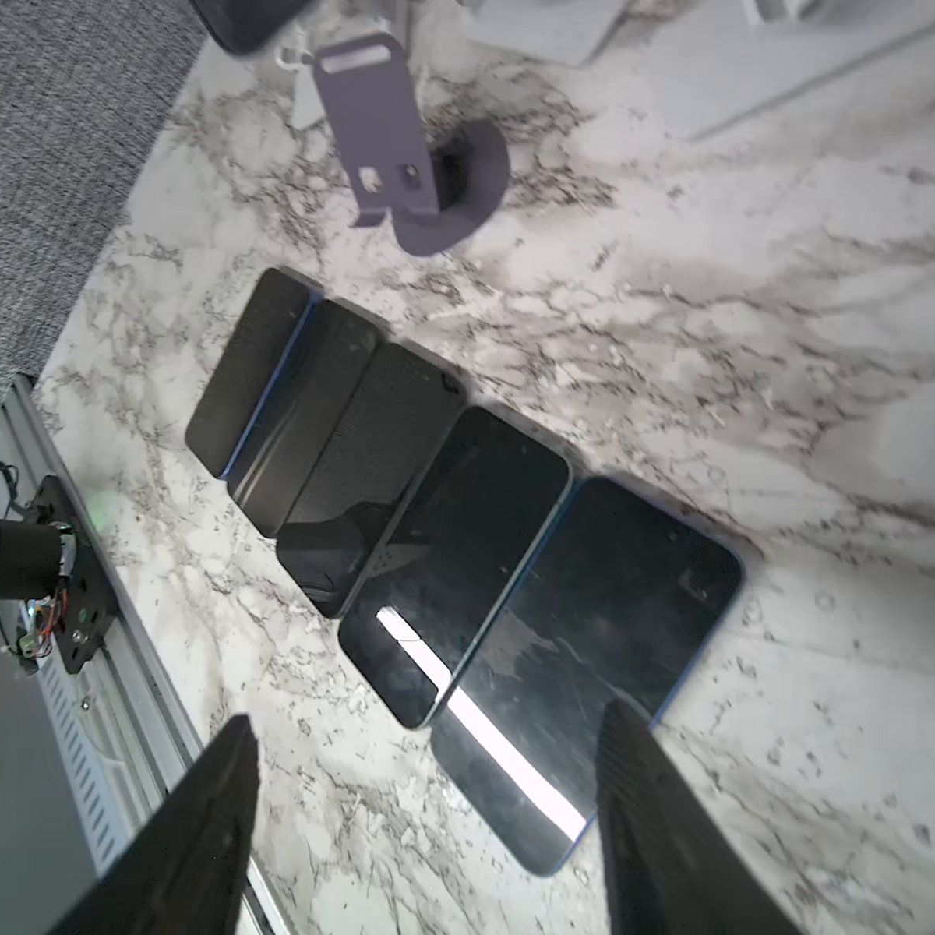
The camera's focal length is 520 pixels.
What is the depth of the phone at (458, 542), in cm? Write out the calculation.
True span ~ 14.4 cm
Edge pixels: (372, 685), (525, 434)
Span in pixels = sqrt((525 - 372)**2 + (685 - 434)**2) = 294 px
Distance from the camera = focal length * true span / span in pixels = 520 * 14.4 / 294 = 25.5 cm
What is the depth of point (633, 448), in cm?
23.5
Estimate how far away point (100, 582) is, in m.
0.435
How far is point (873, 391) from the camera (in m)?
0.191
